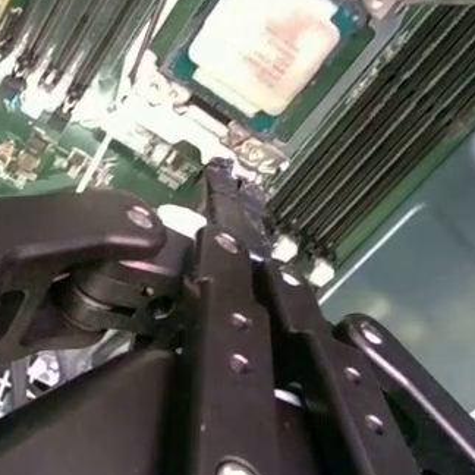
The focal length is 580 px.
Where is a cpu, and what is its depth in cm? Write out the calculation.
Position in the image: (273, 37)
Edge pixels: (217, 4), (312, 77)
Span in pixels = √((312 - 217)² + (77 - 4)²) = 120 px
Real span ≈ 4.3 cm
Depth = focal length · real span / span in pixels = 580 · 4.3 / 120 = 20.8 cm
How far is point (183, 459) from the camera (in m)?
0.064
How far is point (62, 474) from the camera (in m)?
0.061
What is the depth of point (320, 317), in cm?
11.6
